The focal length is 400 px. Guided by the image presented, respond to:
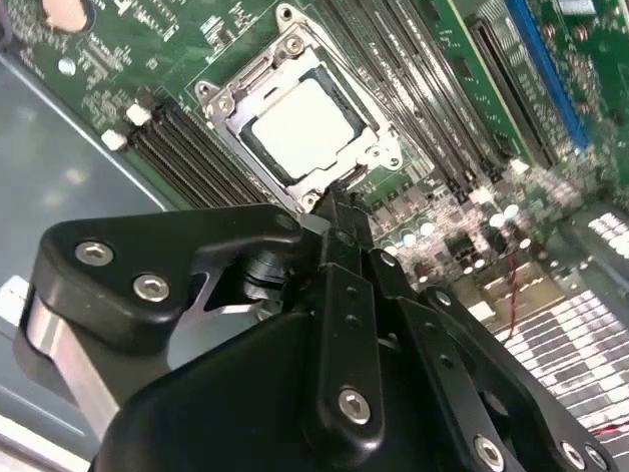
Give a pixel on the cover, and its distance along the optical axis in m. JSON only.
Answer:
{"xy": [373, 144], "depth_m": 0.214}

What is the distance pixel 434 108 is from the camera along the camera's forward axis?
8.09 inches

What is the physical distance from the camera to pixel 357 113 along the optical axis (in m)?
0.204

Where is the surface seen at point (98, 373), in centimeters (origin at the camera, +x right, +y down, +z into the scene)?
(-3.4, 2.2, 6.3)

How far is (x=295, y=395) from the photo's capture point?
0.068 metres

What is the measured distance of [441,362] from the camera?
0.082 meters

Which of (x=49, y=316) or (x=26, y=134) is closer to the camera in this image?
(x=49, y=316)

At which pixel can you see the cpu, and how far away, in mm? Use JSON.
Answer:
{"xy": [303, 127], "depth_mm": 206}

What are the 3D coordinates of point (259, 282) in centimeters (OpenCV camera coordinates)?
(-1.5, 1.3, 10.9)

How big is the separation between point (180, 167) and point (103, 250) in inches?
6.39

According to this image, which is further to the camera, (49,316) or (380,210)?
(380,210)

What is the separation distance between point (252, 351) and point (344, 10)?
0.170 m

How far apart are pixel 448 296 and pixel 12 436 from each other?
5.15 inches

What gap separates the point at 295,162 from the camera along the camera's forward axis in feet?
0.710

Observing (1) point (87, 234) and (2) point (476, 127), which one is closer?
(1) point (87, 234)

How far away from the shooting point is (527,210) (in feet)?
0.783

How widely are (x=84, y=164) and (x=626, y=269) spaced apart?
11.03 inches

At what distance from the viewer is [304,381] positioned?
0.070 m

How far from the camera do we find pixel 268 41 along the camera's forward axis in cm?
19.2
